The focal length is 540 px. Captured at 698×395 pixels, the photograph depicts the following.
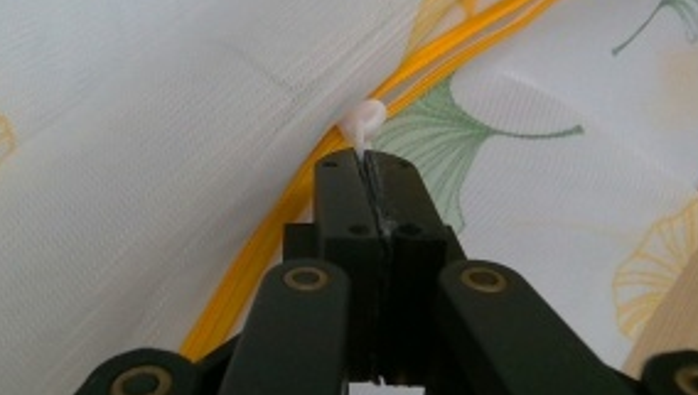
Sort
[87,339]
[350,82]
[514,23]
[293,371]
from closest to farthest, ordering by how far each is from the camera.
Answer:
[293,371] → [87,339] → [350,82] → [514,23]

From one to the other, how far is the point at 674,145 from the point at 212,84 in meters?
0.179

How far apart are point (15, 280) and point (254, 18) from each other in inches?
2.95

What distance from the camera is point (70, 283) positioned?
0.348 ft

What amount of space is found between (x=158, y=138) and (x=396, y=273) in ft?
0.189

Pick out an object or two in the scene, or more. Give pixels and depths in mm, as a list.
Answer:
- zipper (473, 30): 160 mm

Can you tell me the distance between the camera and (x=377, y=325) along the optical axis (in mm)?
84

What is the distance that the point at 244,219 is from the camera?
0.367 feet

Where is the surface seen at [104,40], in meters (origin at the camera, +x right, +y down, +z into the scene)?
(-0.056, -0.036, 0.117)

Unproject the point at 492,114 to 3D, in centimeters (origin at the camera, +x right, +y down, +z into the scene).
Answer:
(4.4, -2.6, 16.7)

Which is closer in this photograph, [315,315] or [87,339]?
[315,315]

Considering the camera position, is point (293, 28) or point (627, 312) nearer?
point (293, 28)

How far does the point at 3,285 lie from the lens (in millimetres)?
103

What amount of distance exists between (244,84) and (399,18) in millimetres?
51

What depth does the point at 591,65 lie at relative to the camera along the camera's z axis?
192mm

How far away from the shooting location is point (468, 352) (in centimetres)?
6.4

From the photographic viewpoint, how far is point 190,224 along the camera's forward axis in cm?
10.2

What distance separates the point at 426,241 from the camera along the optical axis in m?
0.081
